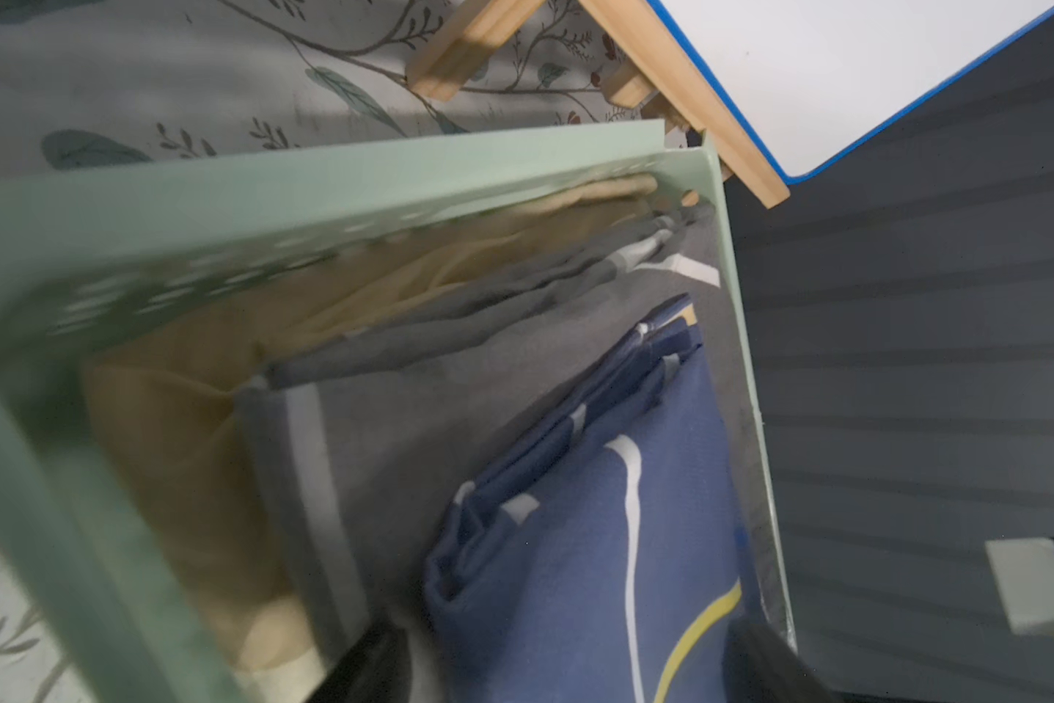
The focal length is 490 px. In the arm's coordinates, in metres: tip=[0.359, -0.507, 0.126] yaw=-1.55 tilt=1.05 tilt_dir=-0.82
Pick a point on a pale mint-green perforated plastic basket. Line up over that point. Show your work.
Pale mint-green perforated plastic basket: at (60, 263)
Spot straight below the gripper: (305, 565)
Gap right in the picture ≈ -0.073 m
Gap up in the picture ≈ 0.056 m
Picture right, in the arm's axes = (cos(yaw), sin(yaw)) = (cos(-1.55), sin(-1.55)) = (0.021, -1.000)
Picture up, in the arm's axes = (-sin(yaw), cos(yaw)) = (1.000, 0.021)
Move = gap right * picture right + gap up * picture up = -0.073 * (0.021, -1.000) + 0.056 * (1.000, 0.021) = (0.054, 0.074) m
Goal = tip + move = (0.359, -0.507) + (0.054, 0.074) = (0.413, -0.433) m
Length of the move = sqrt(0.054^2 + 0.074^2) = 0.092 m
Lined up before moving (within 0.02 m)? 0.092 >= 0.02, so no
